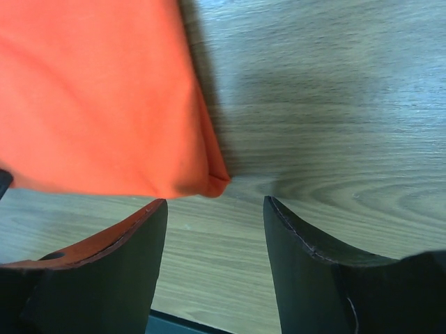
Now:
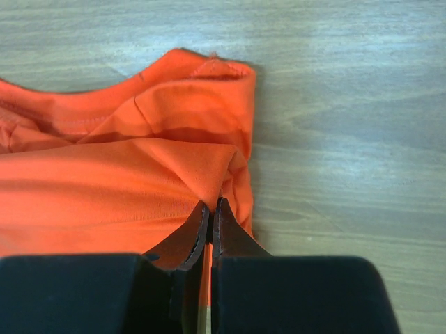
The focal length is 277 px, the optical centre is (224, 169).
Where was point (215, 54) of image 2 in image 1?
out of view
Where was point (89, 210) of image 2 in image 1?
out of view
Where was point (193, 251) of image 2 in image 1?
on the gripper
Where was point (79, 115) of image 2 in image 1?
out of view
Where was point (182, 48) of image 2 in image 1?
out of view
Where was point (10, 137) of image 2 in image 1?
out of view
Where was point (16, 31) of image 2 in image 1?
out of view
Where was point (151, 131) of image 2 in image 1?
out of view
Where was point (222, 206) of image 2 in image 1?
on the gripper
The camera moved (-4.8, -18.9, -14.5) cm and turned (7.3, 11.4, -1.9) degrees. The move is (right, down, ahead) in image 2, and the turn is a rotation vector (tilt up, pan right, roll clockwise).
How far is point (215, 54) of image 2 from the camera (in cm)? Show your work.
Match in image 1: out of view, so can't triangulate
Depth ≈ 16.7 cm
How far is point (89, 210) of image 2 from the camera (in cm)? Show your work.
Match in image 1: out of view, so can't triangulate
Depth ≈ 16.6 cm
